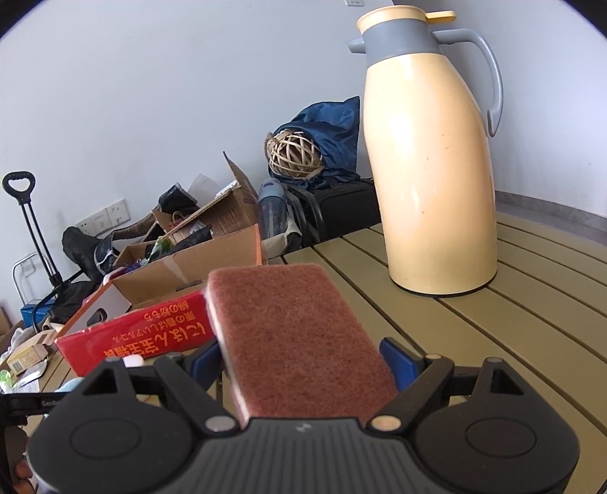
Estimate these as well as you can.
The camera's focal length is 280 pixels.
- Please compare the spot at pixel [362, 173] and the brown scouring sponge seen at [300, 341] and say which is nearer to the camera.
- The nearer one is the brown scouring sponge seen at [300, 341].
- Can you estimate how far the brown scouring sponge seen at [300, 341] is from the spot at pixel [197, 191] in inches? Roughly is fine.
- Just about 35 inches.
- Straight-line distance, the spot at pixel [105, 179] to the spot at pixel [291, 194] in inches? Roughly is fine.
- approx 32 inches
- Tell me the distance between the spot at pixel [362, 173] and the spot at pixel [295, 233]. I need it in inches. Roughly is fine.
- Somewhere around 26 inches.
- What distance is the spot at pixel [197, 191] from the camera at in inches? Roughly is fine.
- Around 34 inches.
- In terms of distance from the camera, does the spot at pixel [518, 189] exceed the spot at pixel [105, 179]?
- yes
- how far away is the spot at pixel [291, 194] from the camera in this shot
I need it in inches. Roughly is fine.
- Somewhere near 25 inches.
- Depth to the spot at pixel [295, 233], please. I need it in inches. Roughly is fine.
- The spot at pixel [295, 233] sits about 23 inches away.
